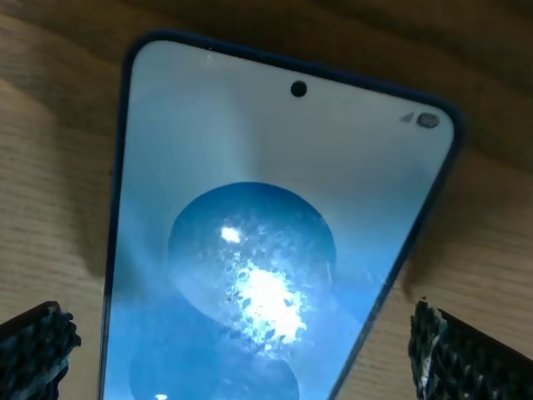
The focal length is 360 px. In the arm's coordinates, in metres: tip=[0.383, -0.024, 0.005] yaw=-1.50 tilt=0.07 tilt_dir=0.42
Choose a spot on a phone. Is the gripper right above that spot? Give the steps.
Phone: pixel (263, 222)
Spot straight below the gripper: (241, 311)
Offset right in the image: about 0.006 m
Offset up in the image: about 0.029 m
Image right, in the arm's axes = (cos(yaw), sin(yaw)) = (cos(-1.50), sin(-1.50)) = (0.071, -0.997)
Image up, in the arm's axes = (-sin(yaw), cos(yaw)) = (0.997, 0.071)
Move = offset right * image right + offset up * image up = 0.006 * (0.071, -0.997) + 0.029 * (0.997, 0.071) = (0.029, -0.004) m
Target = tip + move = (0.383, -0.024) + (0.029, -0.004) = (0.412, -0.028) m
Distance to move = sqrt(0.029^2 + (-0.004)^2) = 0.029 m
Lined up (within 0.02 m)? 0.029 >= 0.02, so no
